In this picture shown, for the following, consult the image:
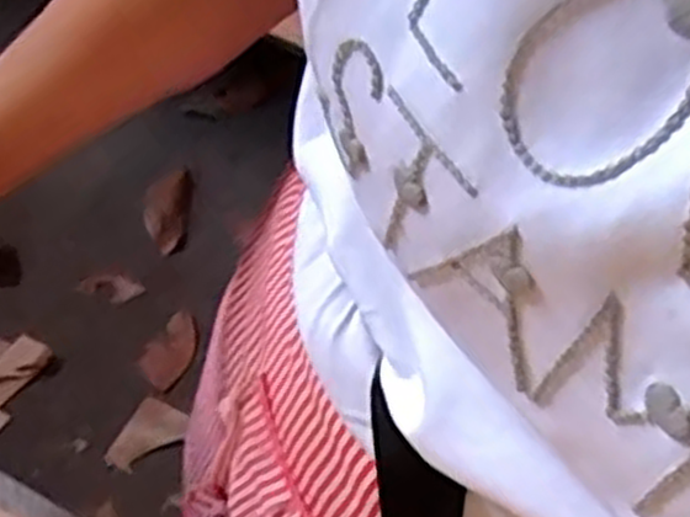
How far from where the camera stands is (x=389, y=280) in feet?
1.013

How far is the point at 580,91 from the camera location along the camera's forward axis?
0.204 metres

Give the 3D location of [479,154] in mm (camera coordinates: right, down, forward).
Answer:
(28, -22, 217)

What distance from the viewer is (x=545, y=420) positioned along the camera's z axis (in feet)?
0.785

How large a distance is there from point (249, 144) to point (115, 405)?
1.528 ft

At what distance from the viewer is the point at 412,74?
228 mm

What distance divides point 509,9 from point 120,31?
291mm

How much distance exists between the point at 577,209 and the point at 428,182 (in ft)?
0.127

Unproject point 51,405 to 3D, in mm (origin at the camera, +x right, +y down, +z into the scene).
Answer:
(-438, 218, 1394)

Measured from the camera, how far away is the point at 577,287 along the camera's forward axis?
211mm

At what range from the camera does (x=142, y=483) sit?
132.4cm

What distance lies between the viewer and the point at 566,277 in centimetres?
21.2

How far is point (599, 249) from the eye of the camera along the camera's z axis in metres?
0.204

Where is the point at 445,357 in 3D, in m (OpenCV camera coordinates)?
(0.028, 0.029, 0.289)

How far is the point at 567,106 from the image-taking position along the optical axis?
0.674 ft
